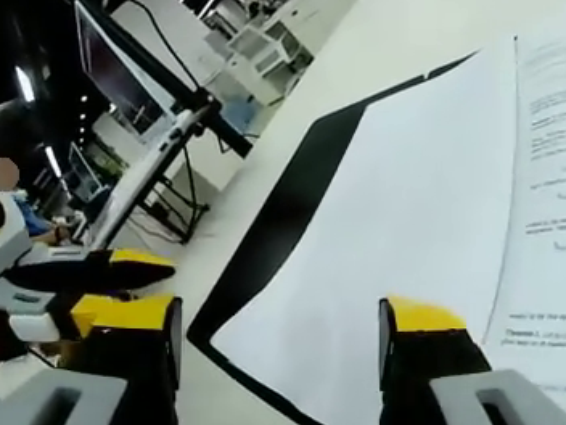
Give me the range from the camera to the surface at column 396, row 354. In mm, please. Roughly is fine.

78 millimeters

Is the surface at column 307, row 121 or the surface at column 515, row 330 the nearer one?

the surface at column 515, row 330

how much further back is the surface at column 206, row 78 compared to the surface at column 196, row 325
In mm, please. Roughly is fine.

3702 millimeters

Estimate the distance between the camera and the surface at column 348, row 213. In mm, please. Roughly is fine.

266 millimeters

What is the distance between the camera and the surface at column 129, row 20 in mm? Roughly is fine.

3775 millimeters

